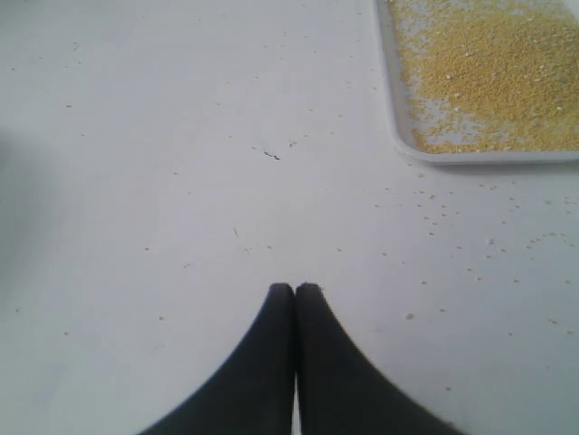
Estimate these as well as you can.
| point x=310, y=388 distance from lens (centimetres) | 7 |
| measured depth of point x=303, y=334 (centimetres) | 9 |
| point x=139, y=339 / point x=303, y=334 distance (centimetres) | 17 |
| depth reading for point x=394, y=271 (centimetres) | 25 |
| d(point x=551, y=321, point x=348, y=152) (centimetres) | 16 |
| 3D distance between point x=307, y=227 and point x=310, y=388 (centimetres) | 20 |
| point x=139, y=339/point x=307, y=227 farther from lens | point x=307, y=227 |
| farther target (point x=551, y=321, point x=348, y=152) | point x=348, y=152 |
